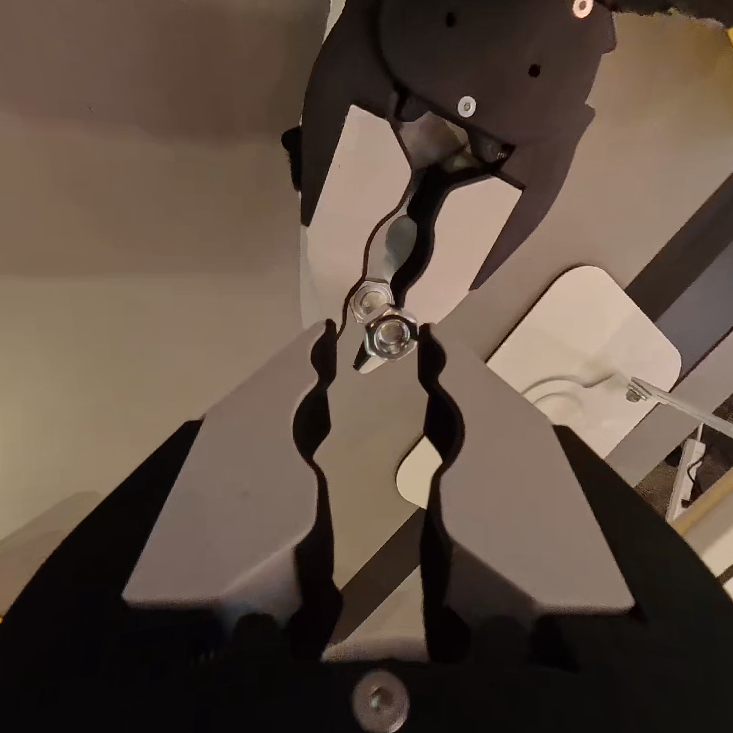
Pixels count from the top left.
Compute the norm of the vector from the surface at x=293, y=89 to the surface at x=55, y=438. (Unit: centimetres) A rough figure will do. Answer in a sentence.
From the surface at x=293, y=89 to the surface at x=55, y=438 it is 25 centimeters.
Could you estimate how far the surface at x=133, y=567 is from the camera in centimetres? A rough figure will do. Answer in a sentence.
The range from the camera to the surface at x=133, y=567 is 7 centimeters.
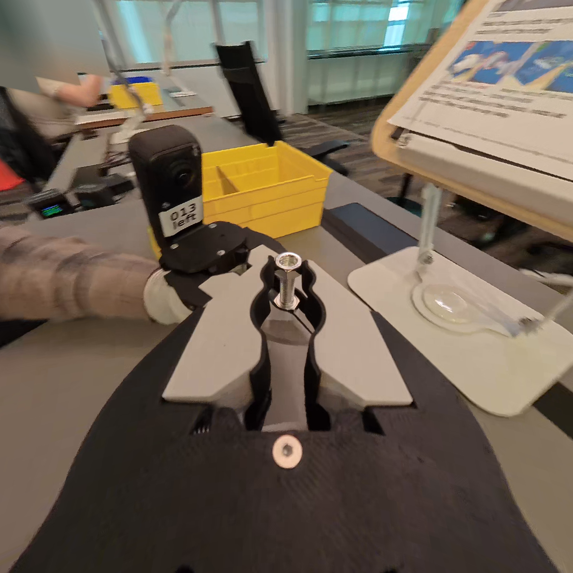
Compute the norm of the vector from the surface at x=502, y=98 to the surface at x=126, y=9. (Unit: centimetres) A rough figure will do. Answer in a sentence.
From the surface at x=502, y=98 to the surface at x=126, y=9 it is 534 centimeters.
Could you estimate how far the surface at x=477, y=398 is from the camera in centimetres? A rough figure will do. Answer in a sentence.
The range from the camera to the surface at x=477, y=398 is 23 centimeters.
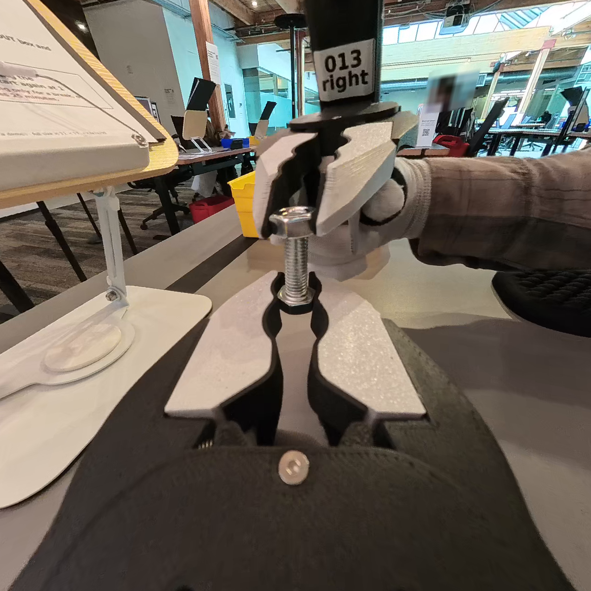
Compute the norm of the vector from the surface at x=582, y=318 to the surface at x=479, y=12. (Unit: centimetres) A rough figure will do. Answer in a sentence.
From the surface at x=582, y=318 to the surface at x=479, y=12 it is 816 centimeters.
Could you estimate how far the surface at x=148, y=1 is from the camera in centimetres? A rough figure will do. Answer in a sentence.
The range from the camera to the surface at x=148, y=1 is 457 centimeters.
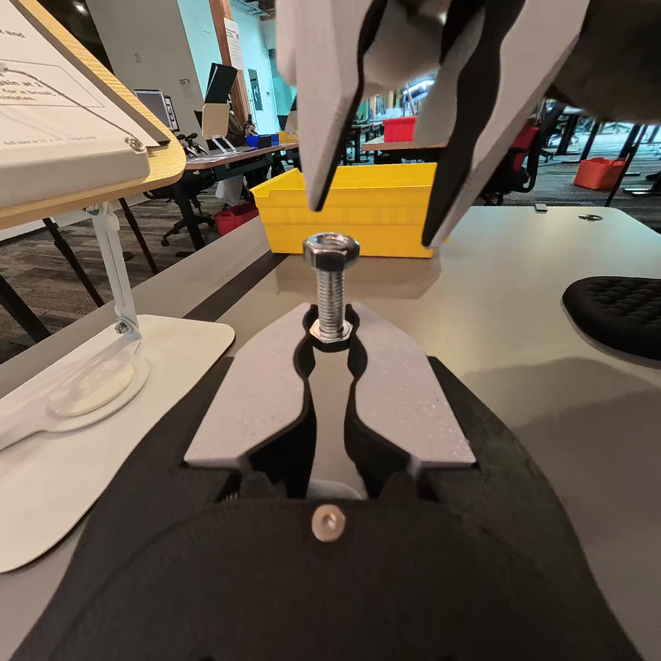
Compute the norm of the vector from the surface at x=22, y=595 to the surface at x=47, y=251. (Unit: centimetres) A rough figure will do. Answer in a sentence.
From the surface at x=22, y=595 to the surface at x=47, y=251 it is 404 centimeters.
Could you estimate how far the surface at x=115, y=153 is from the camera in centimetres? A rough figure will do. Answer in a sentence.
The range from the camera to the surface at x=115, y=153 is 18 centimeters.
